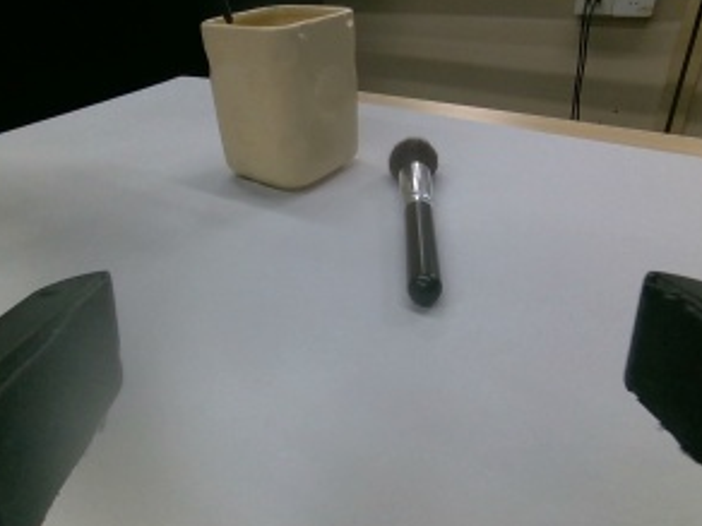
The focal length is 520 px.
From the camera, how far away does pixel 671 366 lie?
0.080 meters

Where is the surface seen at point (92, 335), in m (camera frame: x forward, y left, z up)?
(0.071, 0.036, -0.010)

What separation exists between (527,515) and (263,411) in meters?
0.098

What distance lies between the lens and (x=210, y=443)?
190mm

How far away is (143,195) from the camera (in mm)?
372

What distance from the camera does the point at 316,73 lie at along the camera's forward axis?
0.326m

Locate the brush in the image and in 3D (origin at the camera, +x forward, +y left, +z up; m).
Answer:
(419, 224), at (0.282, -0.036, 0.021)

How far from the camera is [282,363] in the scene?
8.75 inches

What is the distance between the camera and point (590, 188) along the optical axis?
0.341m

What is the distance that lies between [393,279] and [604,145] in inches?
9.24

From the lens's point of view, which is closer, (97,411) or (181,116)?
(97,411)

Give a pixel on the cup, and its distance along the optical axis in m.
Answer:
(282, 94), 0.319 m

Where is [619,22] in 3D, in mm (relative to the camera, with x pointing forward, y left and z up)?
(1281, -647, 583)

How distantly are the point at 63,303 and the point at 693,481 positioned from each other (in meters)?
0.189

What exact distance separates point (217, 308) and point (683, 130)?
144.6cm

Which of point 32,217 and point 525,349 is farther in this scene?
point 32,217

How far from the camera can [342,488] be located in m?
0.173

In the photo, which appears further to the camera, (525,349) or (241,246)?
(241,246)

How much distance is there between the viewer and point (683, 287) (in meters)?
0.081
